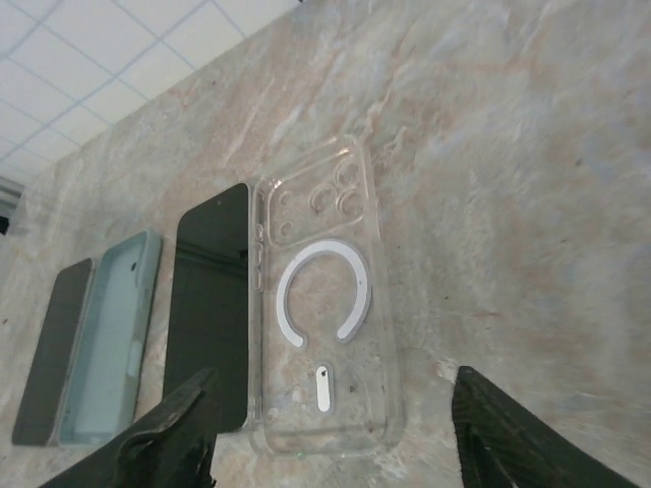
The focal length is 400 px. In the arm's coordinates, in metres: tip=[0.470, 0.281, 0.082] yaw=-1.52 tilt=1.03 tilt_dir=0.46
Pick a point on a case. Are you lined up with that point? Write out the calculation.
Case: pixel (315, 205)
Where the gripper would land if lowered straight down: (445, 407)
Error right in the image ≈ -0.061 m
Error up in the image ≈ 0.107 m
Image right, in the arm's axes = (cos(yaw), sin(yaw)) = (cos(-1.52), sin(-1.52)) = (0.051, -0.999)
Image up, in the arm's axes = (-sin(yaw), cos(yaw)) = (0.999, 0.051)
Move = error right × image right + error up × image up = -0.061 × (0.051, -0.999) + 0.107 × (0.999, 0.051) = (0.104, 0.066) m
Target = tip + move = (0.470, 0.281) + (0.104, 0.066) = (0.574, 0.347) m
Length of the move = √(0.104² + 0.066²) = 0.123 m
Lined up (within 0.02 m)? 0.123 ≥ 0.02, so no
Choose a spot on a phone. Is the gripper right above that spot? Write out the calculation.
Phone: pixel (37, 416)
Where the gripper would land if lowered straight down: (445, 407)
Error right in the image ≈ -0.313 m
Error up in the image ≈ 0.002 m
Image right, in the arm's axes = (cos(yaw), sin(yaw)) = (cos(-1.52), sin(-1.52)) = (0.051, -0.999)
Image up, in the arm's axes = (-sin(yaw), cos(yaw)) = (0.999, 0.051)
Move = error right × image right + error up × image up = -0.313 × (0.051, -0.999) + 0.002 × (0.999, 0.051) = (-0.014, 0.313) m
Target = tip + move = (0.470, 0.281) + (-0.014, 0.313) = (0.456, 0.594) m
Length of the move = √((-0.014)² + 0.313²) = 0.313 m
Lined up (within 0.02 m)? 0.313 ≥ 0.02, so no
